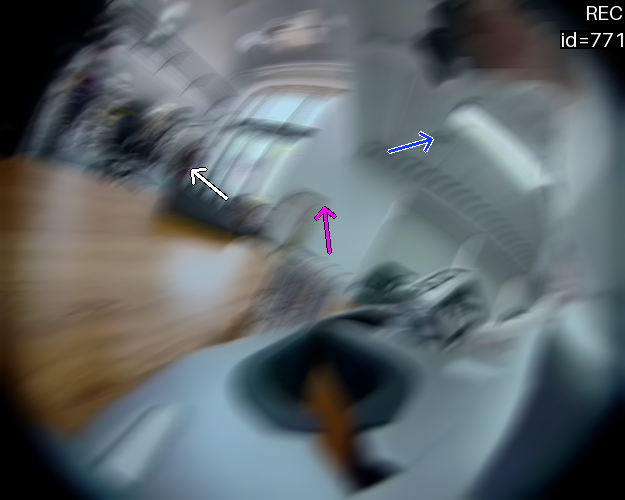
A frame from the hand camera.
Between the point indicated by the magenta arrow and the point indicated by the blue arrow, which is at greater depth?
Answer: point indicated by the magenta arrow
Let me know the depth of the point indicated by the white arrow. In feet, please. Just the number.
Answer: 11.8
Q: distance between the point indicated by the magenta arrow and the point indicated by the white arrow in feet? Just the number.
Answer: 15.2
